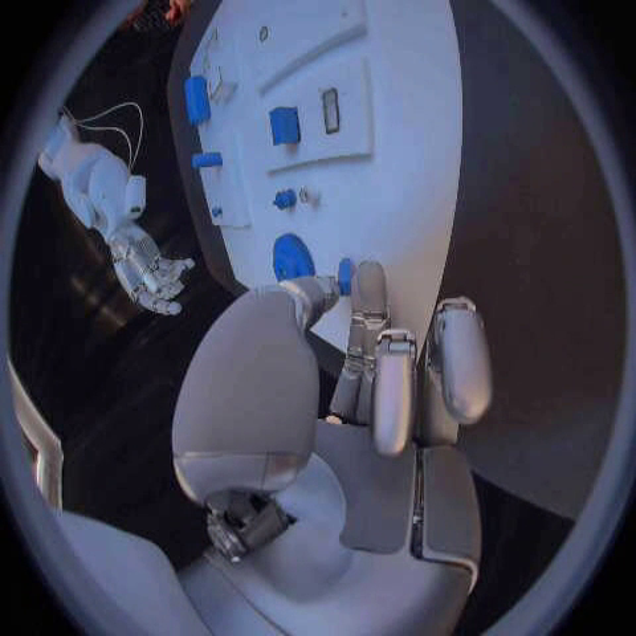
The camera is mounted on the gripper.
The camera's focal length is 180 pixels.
The spot at pixel [188, 187] sits 40 cm from the camera.
In this photo, of the spot at pixel [371, 125] and the spot at pixel [420, 288], the one closer to the camera is the spot at pixel [371, 125].
Looking at the spot at pixel [337, 166] and the spot at pixel [435, 155], what sits nearer the lens is the spot at pixel [435, 155].
